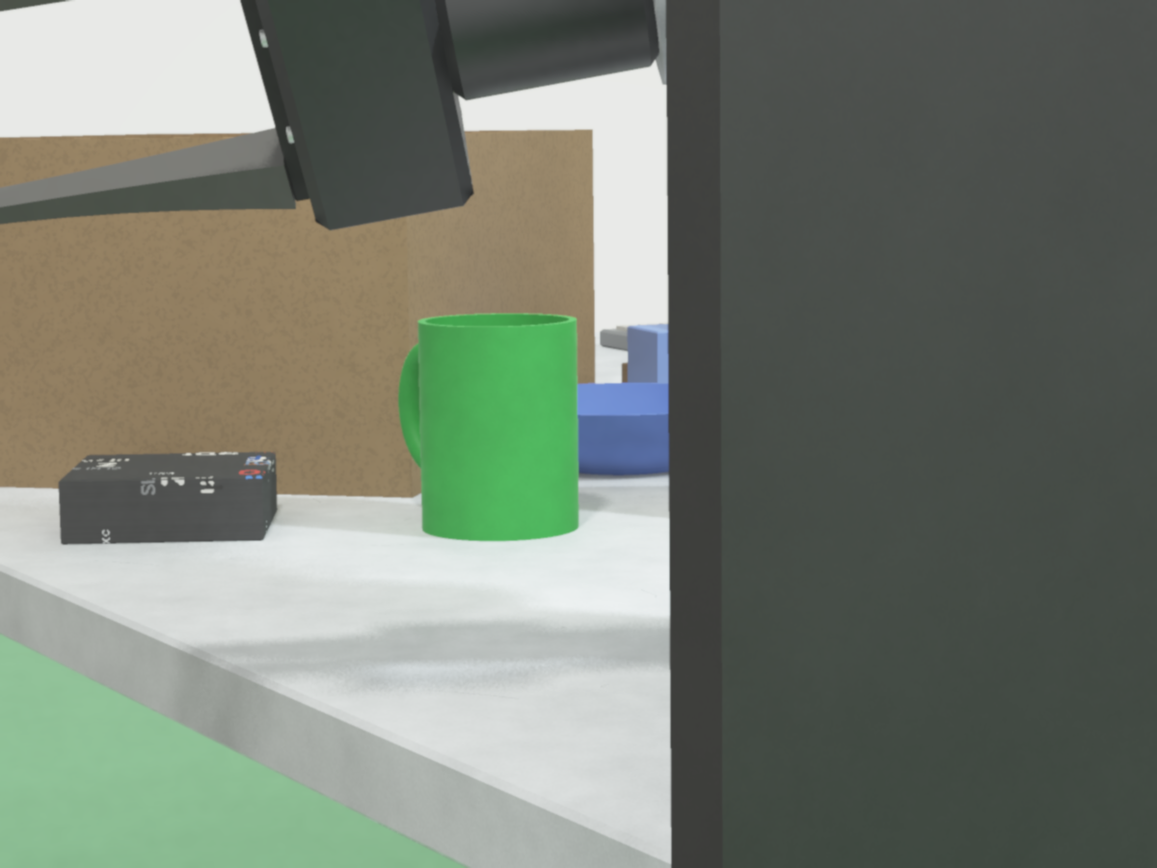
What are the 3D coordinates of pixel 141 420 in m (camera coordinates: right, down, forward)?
(-0.212, -0.006, 1.135)

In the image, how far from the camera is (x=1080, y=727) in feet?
1.947

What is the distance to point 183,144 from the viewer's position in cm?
111.2

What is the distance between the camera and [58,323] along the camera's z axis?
1.138 meters

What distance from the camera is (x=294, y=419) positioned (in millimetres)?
1117

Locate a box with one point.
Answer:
(169, 498)

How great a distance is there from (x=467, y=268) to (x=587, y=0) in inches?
21.32

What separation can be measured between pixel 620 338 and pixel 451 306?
0.636 m

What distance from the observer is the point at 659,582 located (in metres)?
0.903

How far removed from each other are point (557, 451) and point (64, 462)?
0.284 m

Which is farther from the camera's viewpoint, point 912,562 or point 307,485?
point 307,485

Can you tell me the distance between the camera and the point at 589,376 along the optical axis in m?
1.477

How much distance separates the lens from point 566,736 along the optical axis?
67.9 centimetres

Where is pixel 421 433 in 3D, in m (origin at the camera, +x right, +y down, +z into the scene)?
(-0.068, 0.000, 1.012)

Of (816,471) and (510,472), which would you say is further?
(510,472)

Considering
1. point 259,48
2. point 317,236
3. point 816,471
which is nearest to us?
point 816,471

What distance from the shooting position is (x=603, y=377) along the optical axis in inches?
63.56

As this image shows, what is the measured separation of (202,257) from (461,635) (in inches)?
14.44
